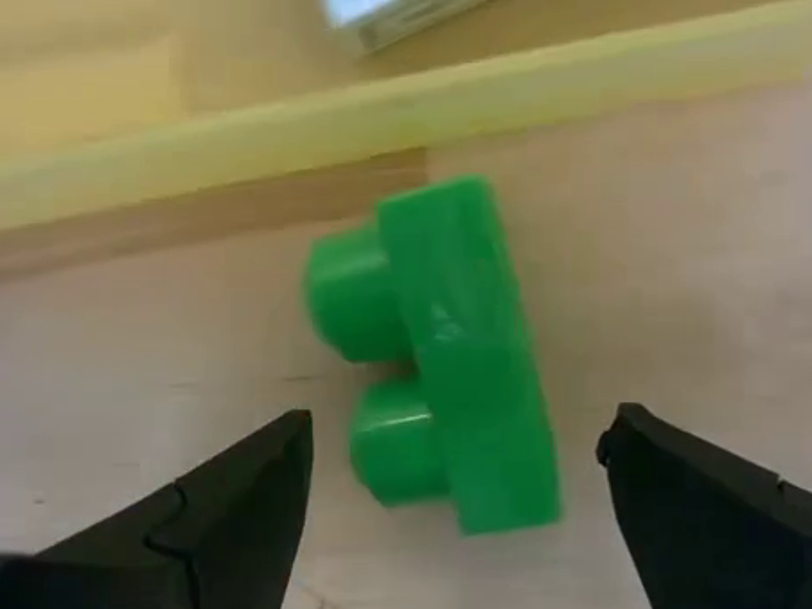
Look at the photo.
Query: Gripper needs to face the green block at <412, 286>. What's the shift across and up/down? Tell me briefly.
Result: About 9 millimetres left and 29 millimetres up.
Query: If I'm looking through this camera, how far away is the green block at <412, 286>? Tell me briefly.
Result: Its depth is about 95 millimetres.
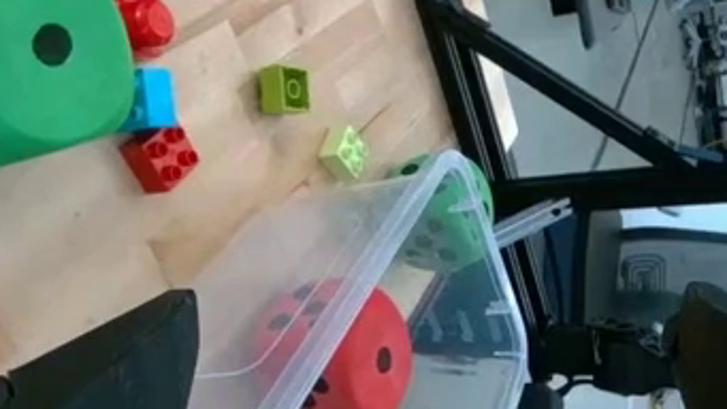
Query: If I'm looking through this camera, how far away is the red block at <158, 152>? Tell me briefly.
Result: Its depth is about 383 millimetres.
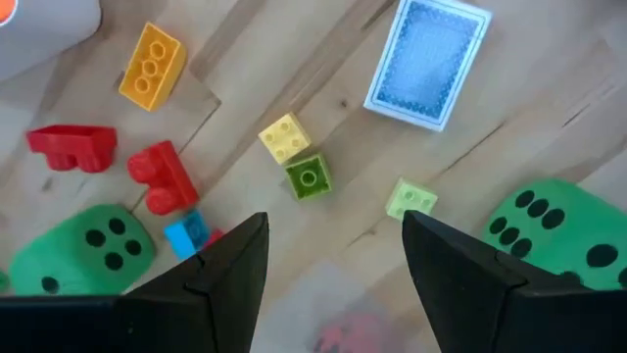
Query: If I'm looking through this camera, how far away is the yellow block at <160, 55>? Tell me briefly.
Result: Its depth is about 262 millimetres.
